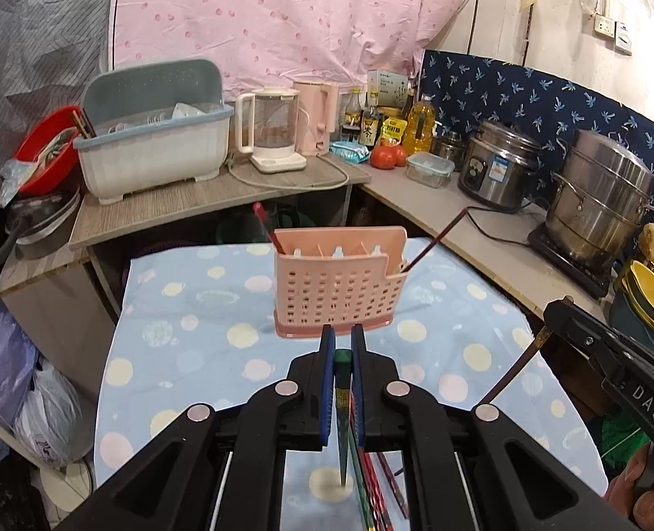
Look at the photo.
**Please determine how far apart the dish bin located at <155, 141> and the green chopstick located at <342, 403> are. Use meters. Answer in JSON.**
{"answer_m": 0.65}

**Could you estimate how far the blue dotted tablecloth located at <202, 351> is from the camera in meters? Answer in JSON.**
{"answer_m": 0.37}

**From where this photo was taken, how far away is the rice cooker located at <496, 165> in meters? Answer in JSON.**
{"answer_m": 0.72}

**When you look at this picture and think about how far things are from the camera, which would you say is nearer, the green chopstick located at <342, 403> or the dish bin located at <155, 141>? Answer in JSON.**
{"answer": "green chopstick"}

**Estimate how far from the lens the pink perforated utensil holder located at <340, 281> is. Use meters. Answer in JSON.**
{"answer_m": 0.36}

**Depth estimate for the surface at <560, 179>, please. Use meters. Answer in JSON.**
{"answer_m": 0.50}

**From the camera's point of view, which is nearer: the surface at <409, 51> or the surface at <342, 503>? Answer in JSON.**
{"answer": "surface at <342, 503>"}

